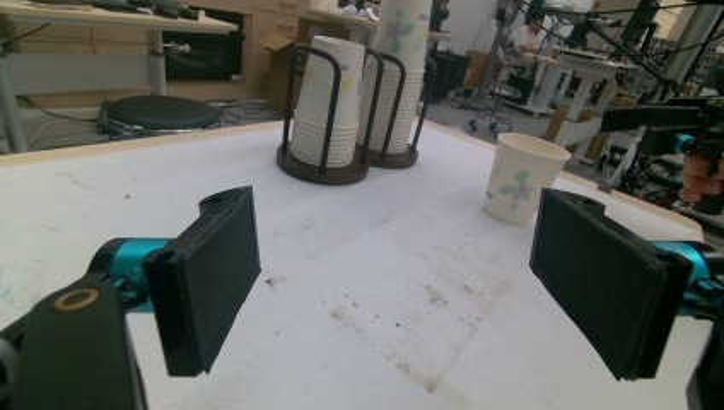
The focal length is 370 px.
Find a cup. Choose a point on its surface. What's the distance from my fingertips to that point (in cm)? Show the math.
Where the fingertips would meet: at (393, 229), depth ≈ 11.4 cm
Cup: at (528, 163), depth ≈ 35.4 cm
Forward = object depth - fingertip depth = 35.4 - 11.4 = 24.0 cm
Right of the fingertips ≈ 14.9 cm
Down from the fingertips ≈ -4.8 cm
Straight-line distance = √(forward² + right² + down²) = √(24.0² + 14.9² + (-4.8)²) = 28.7 cm
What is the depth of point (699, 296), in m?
0.07
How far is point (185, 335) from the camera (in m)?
0.07
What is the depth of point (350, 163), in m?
0.43
